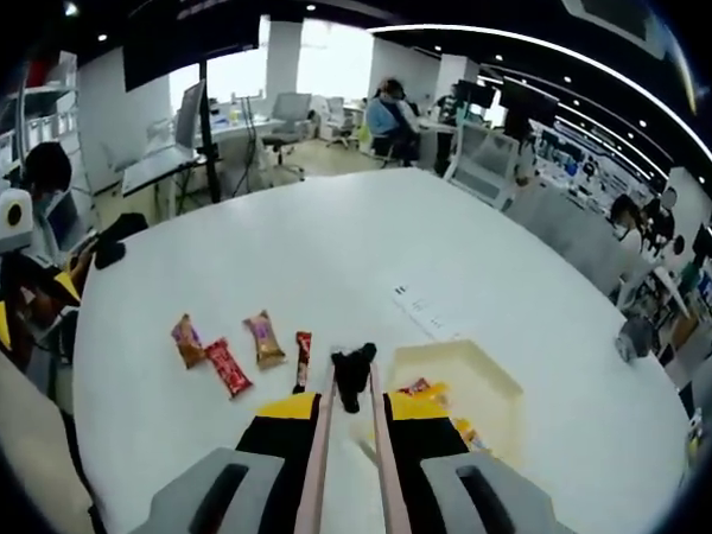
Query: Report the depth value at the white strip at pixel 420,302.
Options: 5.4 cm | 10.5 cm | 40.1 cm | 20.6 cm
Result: 40.1 cm
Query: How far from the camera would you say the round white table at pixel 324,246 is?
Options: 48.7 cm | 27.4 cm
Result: 48.7 cm
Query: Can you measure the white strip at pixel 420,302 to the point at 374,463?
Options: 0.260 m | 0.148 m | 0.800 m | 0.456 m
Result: 0.260 m
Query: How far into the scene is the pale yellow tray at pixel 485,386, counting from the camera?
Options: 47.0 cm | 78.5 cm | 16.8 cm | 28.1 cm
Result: 28.1 cm
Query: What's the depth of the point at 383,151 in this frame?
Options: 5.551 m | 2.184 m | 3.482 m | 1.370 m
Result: 2.184 m
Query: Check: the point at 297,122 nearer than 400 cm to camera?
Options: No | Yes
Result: Yes
